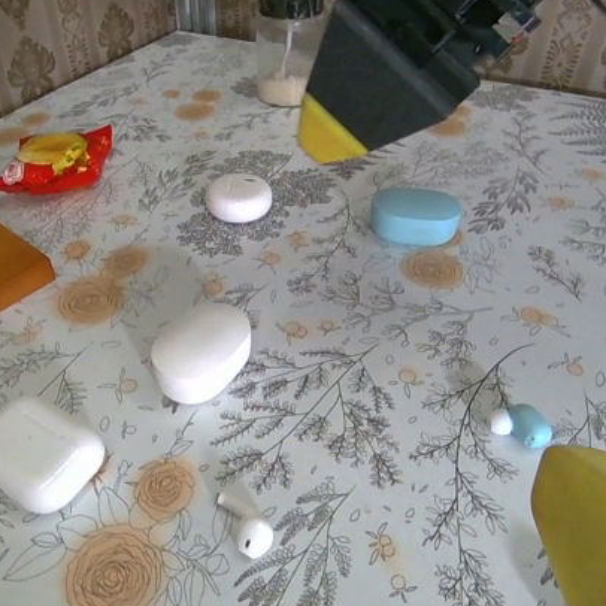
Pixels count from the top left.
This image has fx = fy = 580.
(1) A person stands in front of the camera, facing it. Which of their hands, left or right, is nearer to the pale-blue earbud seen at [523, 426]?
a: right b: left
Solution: b
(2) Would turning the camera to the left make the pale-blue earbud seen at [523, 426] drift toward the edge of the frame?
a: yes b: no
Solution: a
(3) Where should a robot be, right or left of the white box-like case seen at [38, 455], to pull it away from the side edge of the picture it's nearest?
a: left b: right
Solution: b
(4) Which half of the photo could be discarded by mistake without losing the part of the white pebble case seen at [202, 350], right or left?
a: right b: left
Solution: a
